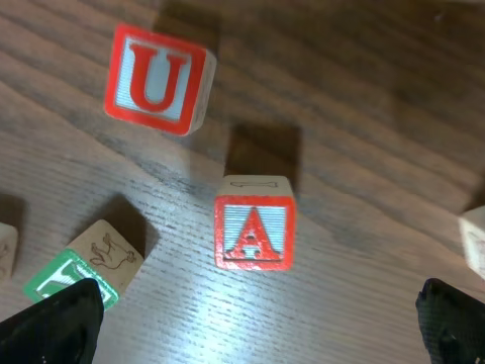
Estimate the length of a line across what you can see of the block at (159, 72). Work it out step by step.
True size ≈ 2.9 cm
Edge pixels: (146, 124), (169, 37)
Apparent size = √((169 − 146)² + (124 − 37)²) = 90 px
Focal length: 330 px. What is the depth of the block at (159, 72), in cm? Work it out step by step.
Distance from the camera = focal length × true size / apparent size = 330 × 2.9 / 90 = 10.6 cm
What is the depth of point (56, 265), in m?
0.126
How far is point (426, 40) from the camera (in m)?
0.133
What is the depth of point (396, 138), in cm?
14.4
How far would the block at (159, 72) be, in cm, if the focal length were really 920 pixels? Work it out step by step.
Distance from the camera = focal length × true size / apparent size = 920 × 2.9 / 90 = 29.6 cm
